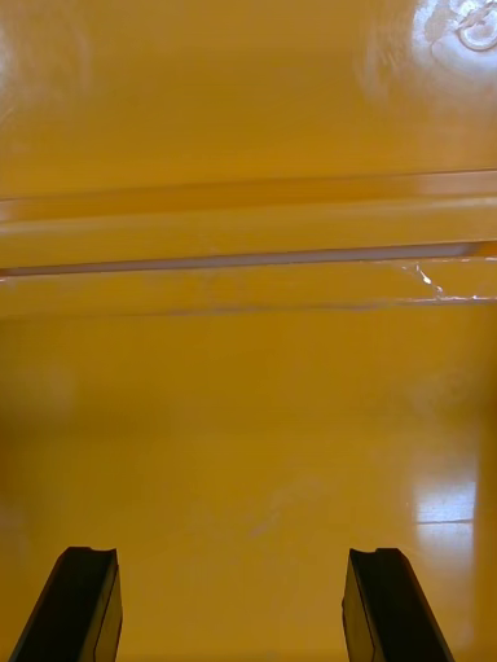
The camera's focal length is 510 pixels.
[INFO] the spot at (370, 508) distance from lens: 27.3 centimetres
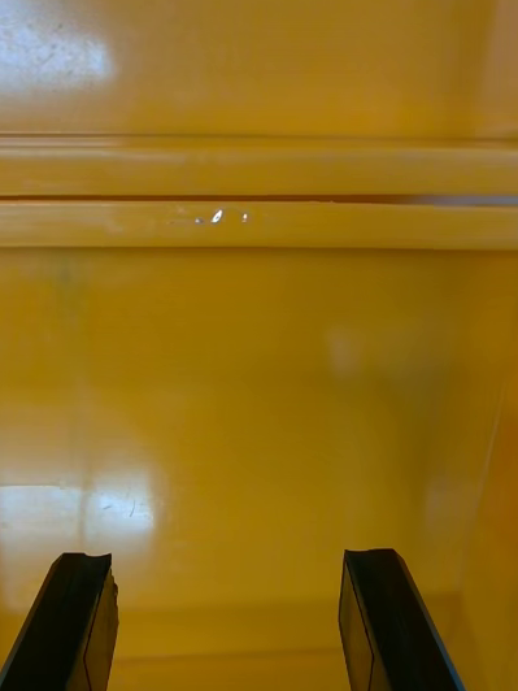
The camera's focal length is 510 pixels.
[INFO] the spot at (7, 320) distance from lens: 23.6 centimetres
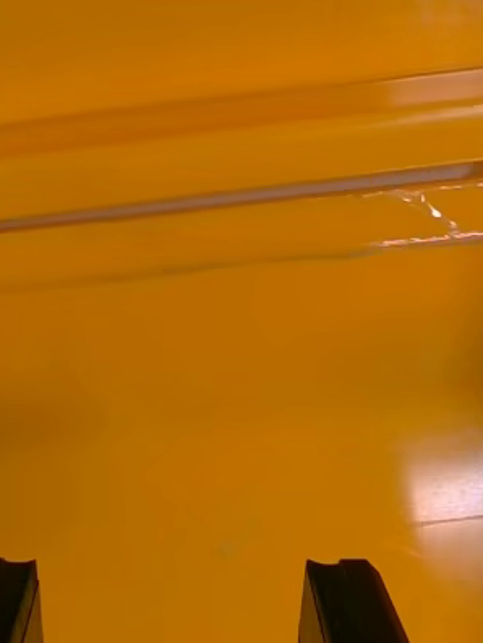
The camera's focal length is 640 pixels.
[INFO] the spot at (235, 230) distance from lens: 15.9 centimetres
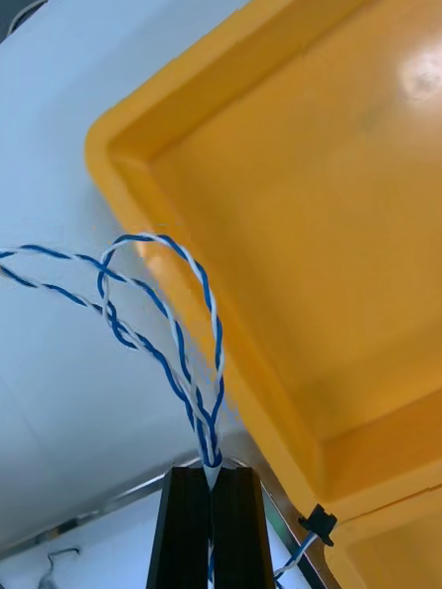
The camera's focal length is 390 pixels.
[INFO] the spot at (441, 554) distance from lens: 32.2 centimetres
